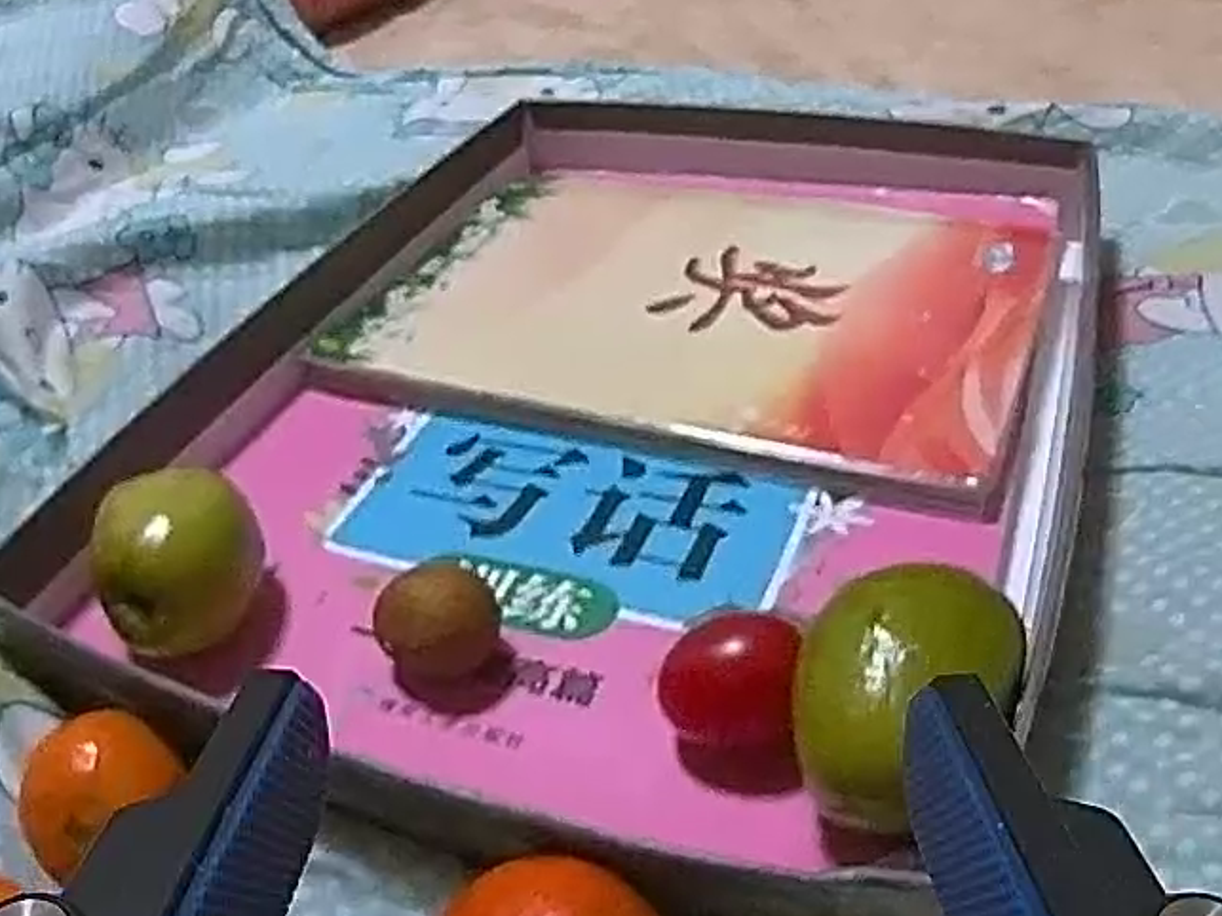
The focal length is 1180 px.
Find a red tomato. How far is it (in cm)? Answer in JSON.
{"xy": [726, 675], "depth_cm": 21.3}
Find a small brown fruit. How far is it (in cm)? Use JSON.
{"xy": [436, 620], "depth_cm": 23.5}
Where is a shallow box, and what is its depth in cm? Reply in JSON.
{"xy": [1050, 588], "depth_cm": 21.0}
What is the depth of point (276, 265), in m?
0.415
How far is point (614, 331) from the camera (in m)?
0.345
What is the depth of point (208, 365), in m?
0.318
